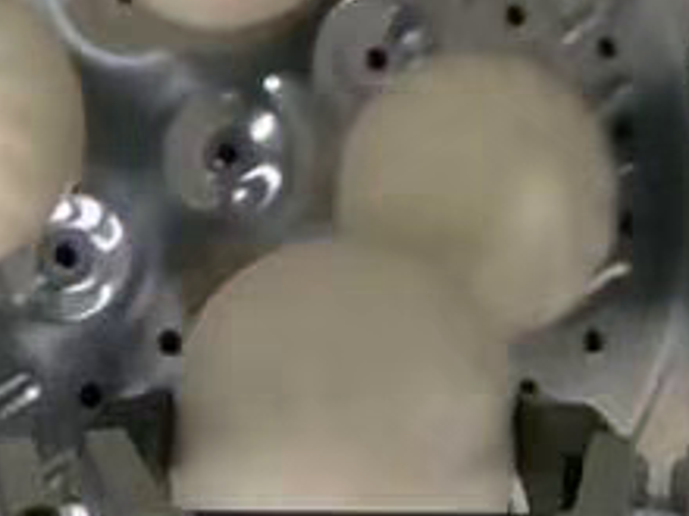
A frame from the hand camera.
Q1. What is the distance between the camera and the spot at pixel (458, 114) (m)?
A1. 0.256 meters.

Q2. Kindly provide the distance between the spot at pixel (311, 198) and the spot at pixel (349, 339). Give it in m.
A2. 0.072 meters.

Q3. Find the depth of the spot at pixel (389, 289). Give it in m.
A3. 0.230 meters.

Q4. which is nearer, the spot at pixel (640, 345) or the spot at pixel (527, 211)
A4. The spot at pixel (527, 211).

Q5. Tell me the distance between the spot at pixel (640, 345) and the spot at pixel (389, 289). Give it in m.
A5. 0.096 meters.

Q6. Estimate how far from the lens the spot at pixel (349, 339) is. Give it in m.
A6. 0.223 meters.

